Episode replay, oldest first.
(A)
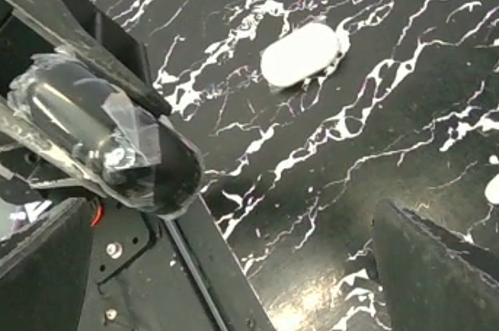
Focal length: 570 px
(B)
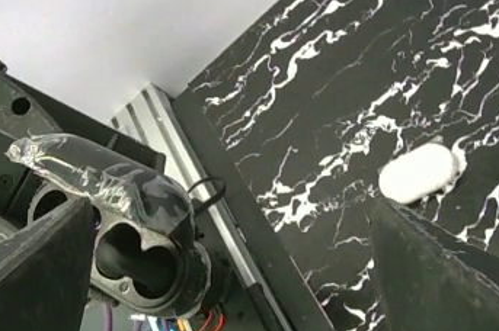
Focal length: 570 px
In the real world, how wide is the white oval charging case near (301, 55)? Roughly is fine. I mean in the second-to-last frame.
4 centimeters
